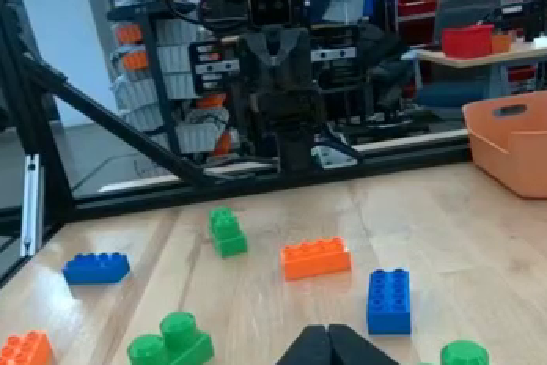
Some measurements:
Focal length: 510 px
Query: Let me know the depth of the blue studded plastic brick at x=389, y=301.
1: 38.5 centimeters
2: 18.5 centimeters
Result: 1: 38.5 centimeters
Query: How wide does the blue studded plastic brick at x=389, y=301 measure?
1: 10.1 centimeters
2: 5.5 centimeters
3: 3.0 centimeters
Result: 3: 3.0 centimeters
